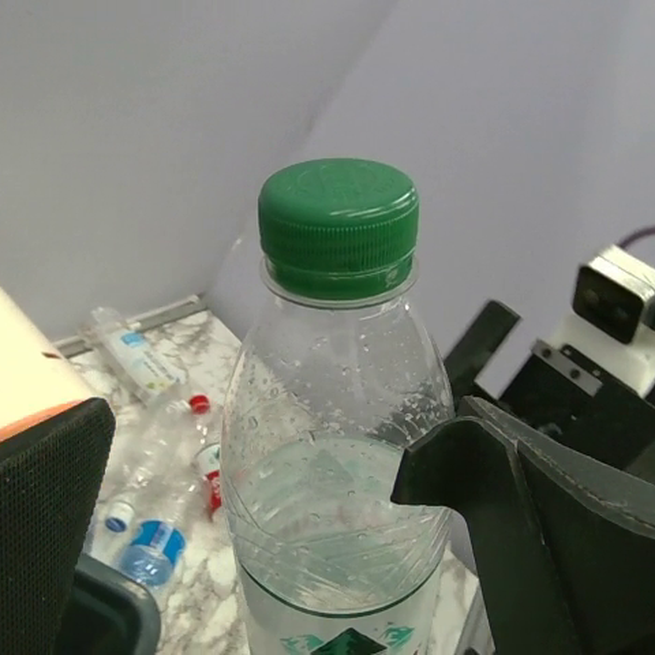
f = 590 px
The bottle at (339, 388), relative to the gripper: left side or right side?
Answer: Right
